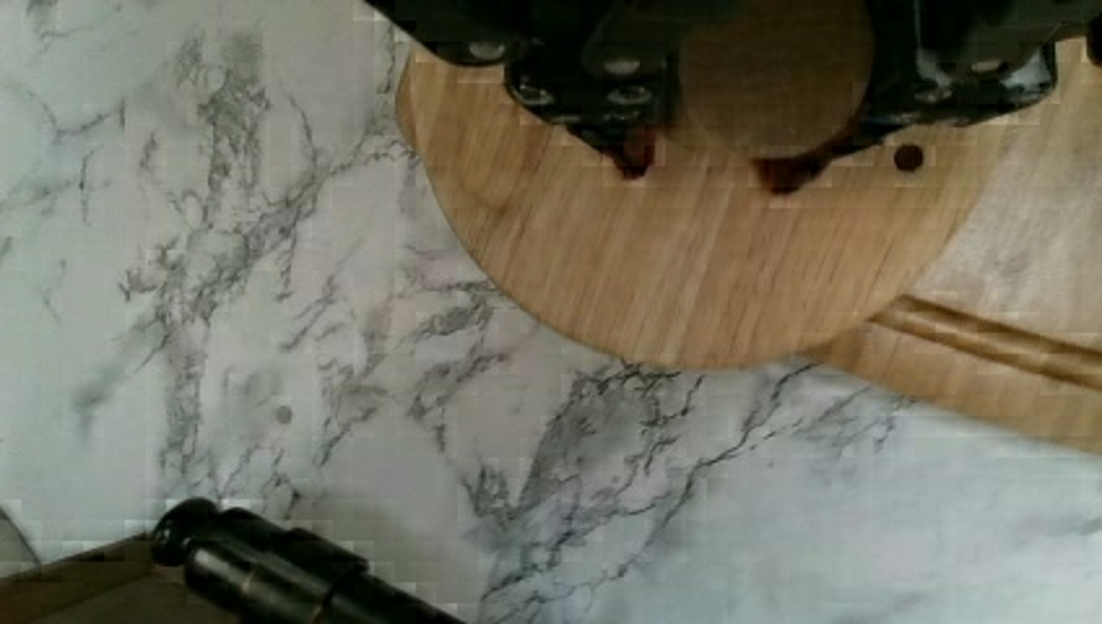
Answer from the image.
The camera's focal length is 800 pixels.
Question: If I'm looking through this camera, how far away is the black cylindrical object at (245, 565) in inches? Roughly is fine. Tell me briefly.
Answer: Maybe 7 inches.

